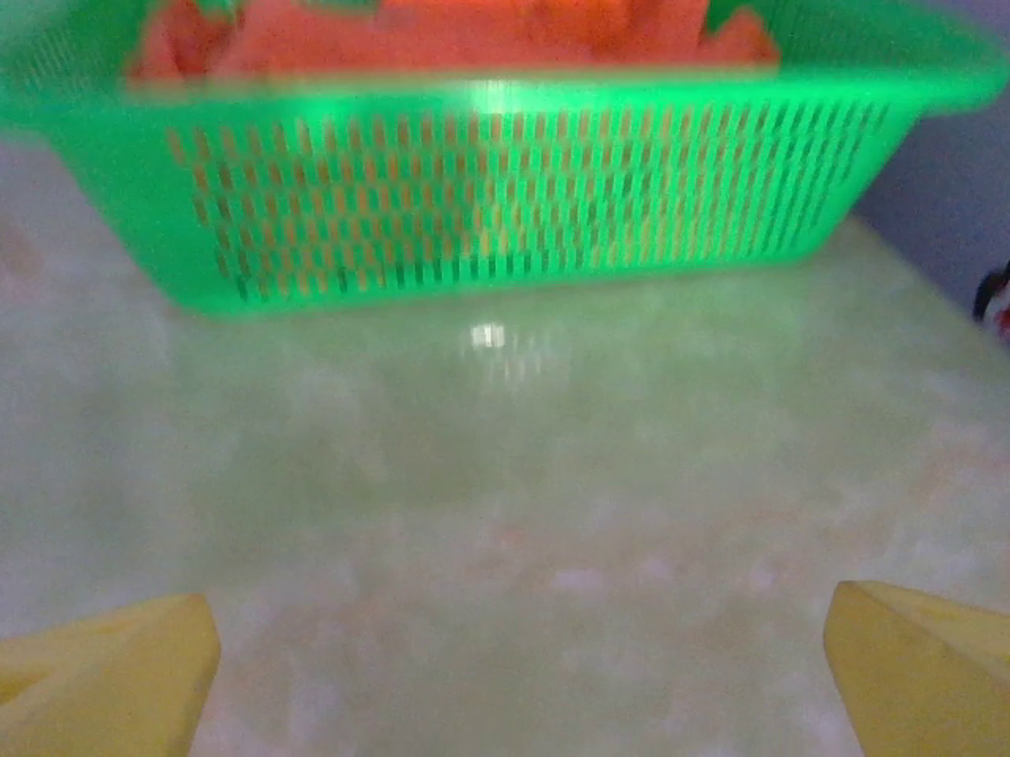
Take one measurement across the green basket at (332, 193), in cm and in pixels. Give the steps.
Real span ≈ 28.3 cm
Edge pixels: (62, 156), (889, 156)
Span in the image = 889 - 62 = 827 px
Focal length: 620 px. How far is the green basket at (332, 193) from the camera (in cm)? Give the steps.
Distance = focal length · real span / span in the image = 620 · 28.3 / 827 = 21.2 cm
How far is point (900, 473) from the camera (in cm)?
20.6
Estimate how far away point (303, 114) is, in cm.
16.4
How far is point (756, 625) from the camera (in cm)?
16.5
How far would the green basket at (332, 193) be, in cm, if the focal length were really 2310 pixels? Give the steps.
Distance = focal length · real span / span in the image = 2310 · 28.3 / 827 = 79.0 cm
